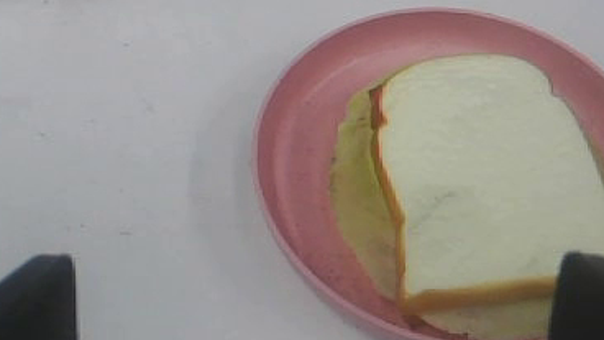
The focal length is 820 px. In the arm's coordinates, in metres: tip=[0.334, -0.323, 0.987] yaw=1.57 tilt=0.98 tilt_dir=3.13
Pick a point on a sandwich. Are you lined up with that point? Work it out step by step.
Sandwich: at (489, 189)
Where the gripper would land if lowered straight down: below the image
Gap right in the image ≈ 0.091 m
Gap up in the image ≈ 0.140 m
Image right, in the arm's axes = (cos(yaw), sin(yaw)) = (cos(1.57), sin(1.57)) = (0.001, 1.000)
Image up, in the arm's axes = (-sin(yaw), cos(yaw)) = (-1.000, 0.001)
Move = gap right × image right + gap up × image up = 0.091 × (0.001, 1.000) + 0.140 × (-1.000, 0.001) = (-0.140, 0.091) m
Goal = tip + move = (0.334, -0.323) + (-0.140, 0.091) = (0.194, -0.232) m
Length of the move = √((-0.140)² + 0.091²) = 0.167 m
Lined up (within 0.02 m)? 0.167 ≥ 0.02, so no
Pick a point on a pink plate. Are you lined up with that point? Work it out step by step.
Pink plate: at (302, 148)
Where the gripper would land if lowered straight down: below the image
Gap right in the image ≈ 0.005 m
Gap up in the image ≈ 0.189 m
Image right, in the arm's axes = (cos(yaw), sin(yaw)) = (cos(1.57), sin(1.57)) = (0.001, 1.000)
Image up, in the arm's axes = (-sin(yaw), cos(yaw)) = (-1.000, 0.001)
Move = gap right × image right + gap up × image up = 0.005 × (0.001, 1.000) + 0.189 × (-1.000, 0.001) = (-0.189, 0.005) m
Goal = tip + move = (0.334, -0.323) + (-0.189, 0.005) = (0.145, -0.318) m
Length of the move = √((-0.189)² + 0.005²) = 0.189 m
Lined up (within 0.02 m)? 0.189 ≥ 0.02, so no
